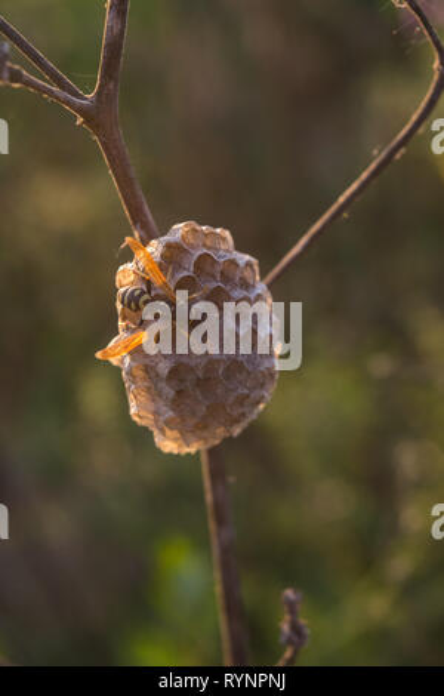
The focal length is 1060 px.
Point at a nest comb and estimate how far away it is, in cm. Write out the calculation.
Location: (196, 379)
Edges: (193, 450), (199, 225)
Apparent size = √((199 − 193)² + (450 − 225)²) = 225 px
True size ≈ 4.2 cm
Distance from the camera = focal length × true size ÷ apparent size = 1060 × 4.2 ÷ 225 = 19.8 cm
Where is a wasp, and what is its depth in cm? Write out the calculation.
Location: (136, 299)
Edges: (117, 357), (150, 253)
Apparent size = √((150 − 117)² + (357 − 253)²) = 109 px
True size ≈ 2.0 cm
Distance from the camera = focal length × true size ÷ apparent size = 1060 × 2.0 ÷ 109 = 19.4 cm
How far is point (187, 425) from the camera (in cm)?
20.3
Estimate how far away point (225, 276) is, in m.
0.201
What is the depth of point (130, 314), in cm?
19.9
